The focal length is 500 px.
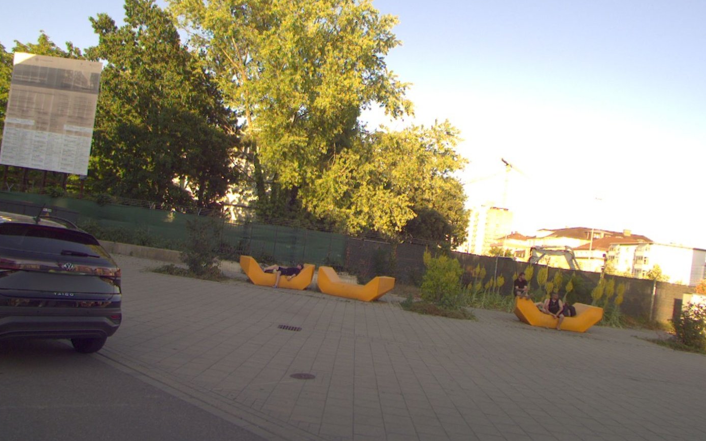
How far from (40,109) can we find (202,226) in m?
15.1

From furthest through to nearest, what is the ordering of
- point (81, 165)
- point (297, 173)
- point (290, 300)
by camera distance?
point (297, 173), point (81, 165), point (290, 300)

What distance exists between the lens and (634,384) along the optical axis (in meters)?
9.38

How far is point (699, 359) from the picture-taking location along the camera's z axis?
15036 mm

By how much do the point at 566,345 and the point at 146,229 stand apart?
19597 mm

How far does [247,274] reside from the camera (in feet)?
59.3

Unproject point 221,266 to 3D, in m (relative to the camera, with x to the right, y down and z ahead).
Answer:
(-5.93, 1.98, 22.10)

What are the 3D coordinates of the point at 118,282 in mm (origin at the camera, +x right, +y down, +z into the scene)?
(-2532, 647, 5224)

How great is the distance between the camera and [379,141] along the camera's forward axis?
120ft

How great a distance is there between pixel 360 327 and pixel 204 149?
90.1ft

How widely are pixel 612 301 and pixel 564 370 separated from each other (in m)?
17.0

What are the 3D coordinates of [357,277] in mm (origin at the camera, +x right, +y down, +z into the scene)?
(186, 2410, 21977)

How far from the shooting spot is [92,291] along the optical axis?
5.13m

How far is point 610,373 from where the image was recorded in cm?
1058

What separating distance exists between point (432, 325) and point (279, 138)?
75.1 ft

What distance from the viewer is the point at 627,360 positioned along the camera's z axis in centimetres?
1275

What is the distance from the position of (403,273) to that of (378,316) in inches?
424

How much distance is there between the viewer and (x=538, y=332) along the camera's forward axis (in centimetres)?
1584

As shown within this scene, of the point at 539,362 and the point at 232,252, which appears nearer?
the point at 539,362

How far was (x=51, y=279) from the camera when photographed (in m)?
4.74

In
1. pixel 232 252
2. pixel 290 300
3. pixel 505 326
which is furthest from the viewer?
pixel 232 252

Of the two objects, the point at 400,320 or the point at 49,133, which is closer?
the point at 400,320

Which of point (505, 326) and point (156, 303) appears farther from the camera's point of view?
point (505, 326)
